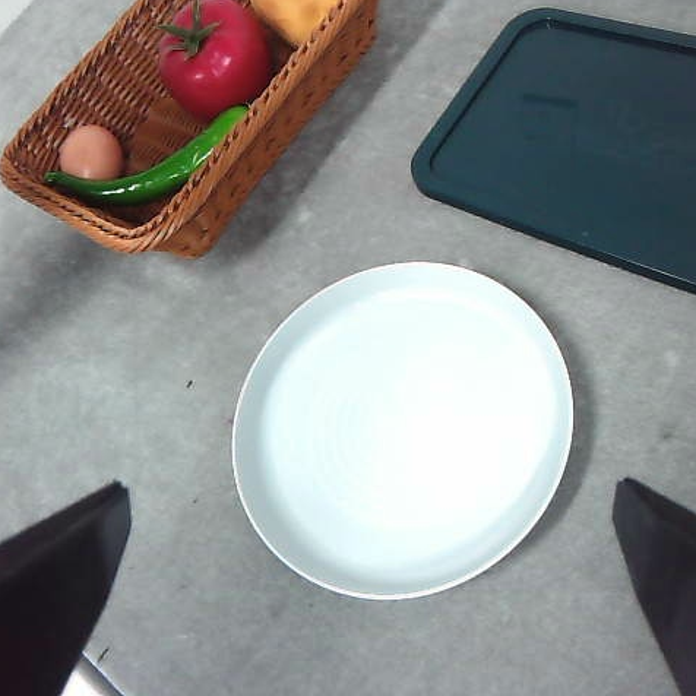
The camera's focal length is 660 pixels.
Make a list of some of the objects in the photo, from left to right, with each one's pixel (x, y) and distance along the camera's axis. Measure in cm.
1. brown egg: [91, 151]; 49.6 cm
2. green chili pepper: [157, 182]; 46.4 cm
3. white plate: [402, 430]; 36.0 cm

